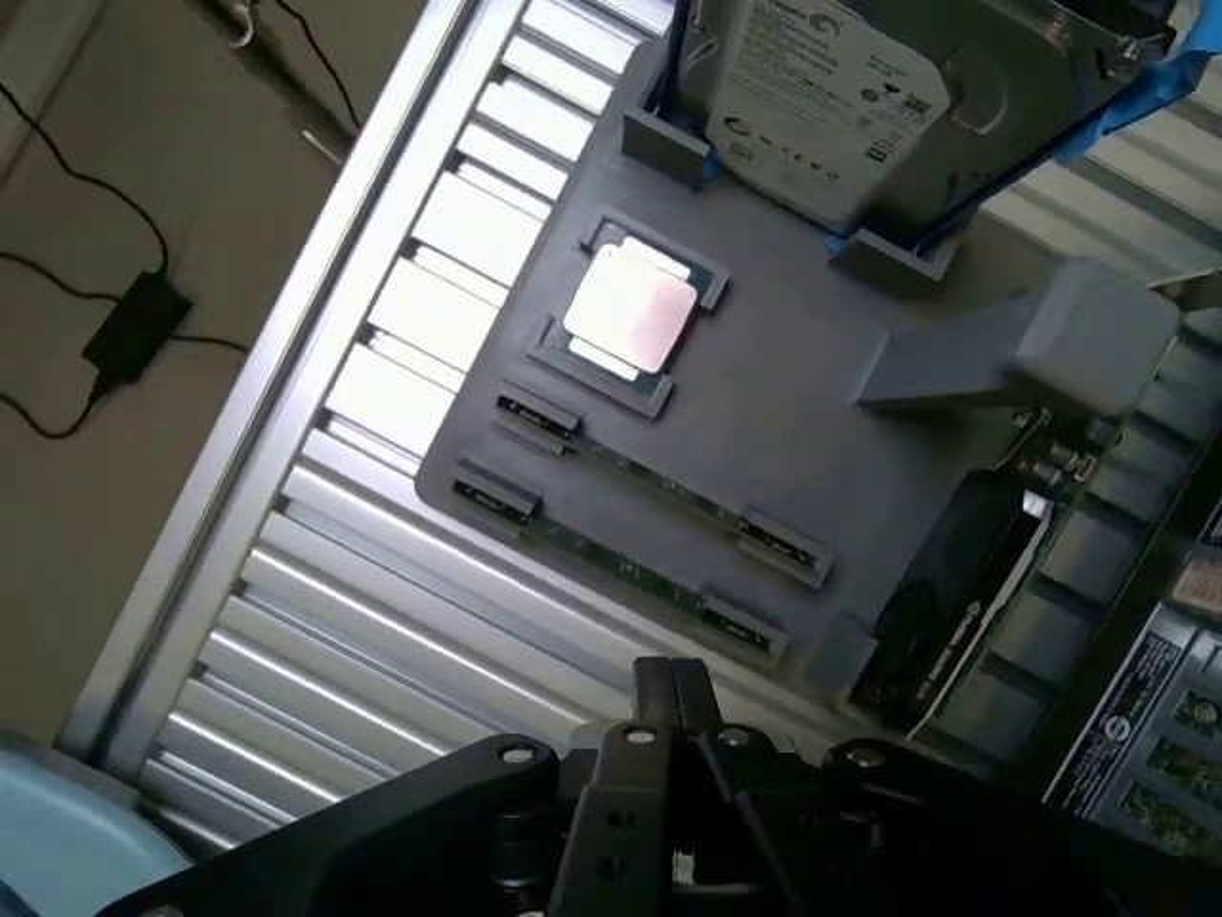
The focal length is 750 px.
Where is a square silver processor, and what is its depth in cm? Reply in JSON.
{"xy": [631, 310], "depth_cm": 28.7}
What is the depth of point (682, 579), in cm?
30.6
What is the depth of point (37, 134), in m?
1.149
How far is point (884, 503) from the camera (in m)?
0.303
